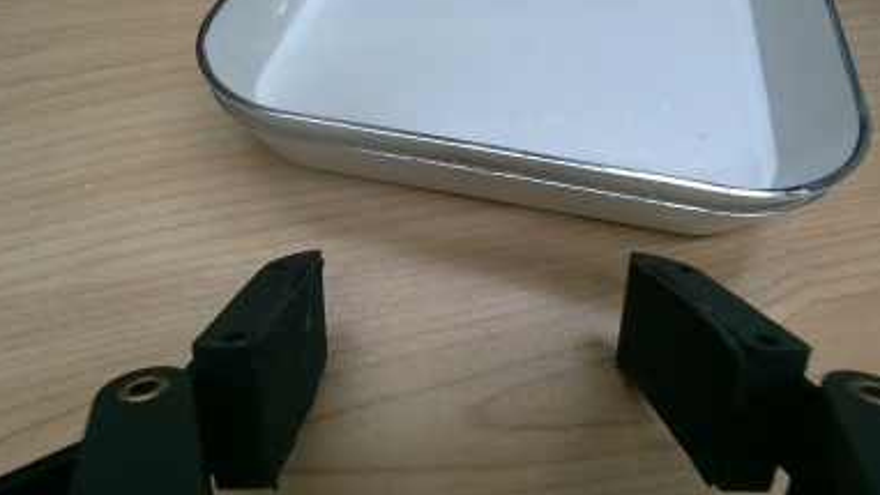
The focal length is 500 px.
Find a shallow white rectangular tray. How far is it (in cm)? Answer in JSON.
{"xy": [537, 86], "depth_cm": 14.2}
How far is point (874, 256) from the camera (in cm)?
12.0
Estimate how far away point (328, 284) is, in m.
0.12
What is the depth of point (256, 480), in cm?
6.8
